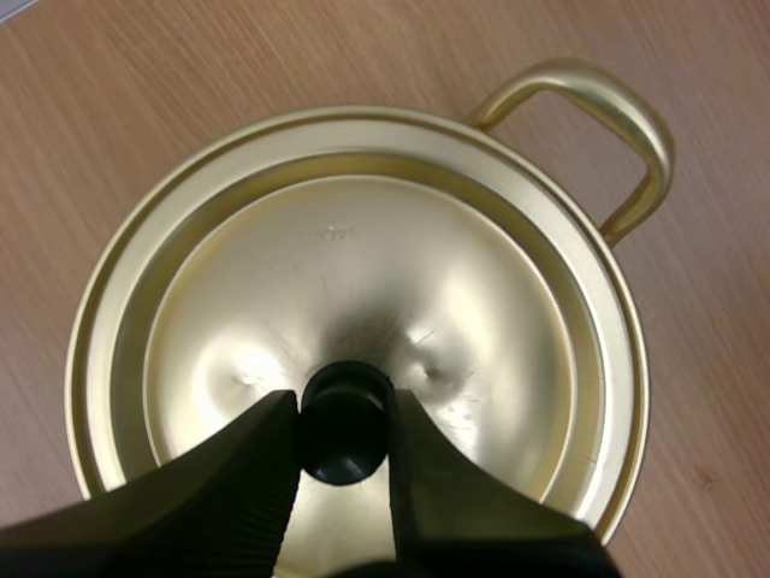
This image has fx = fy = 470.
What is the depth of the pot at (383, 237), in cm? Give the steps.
Physical span ≈ 15.7 cm
Opposite edges: (102, 259), (633, 304)
Span in pixels = √((633 - 102)² + (304 - 259)²) = 533 px
Depth = focal length × physical span / span in pixels = 470 × 15.7 / 533 = 13.8 cm
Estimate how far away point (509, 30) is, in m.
0.20
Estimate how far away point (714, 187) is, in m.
0.20
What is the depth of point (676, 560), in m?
0.21
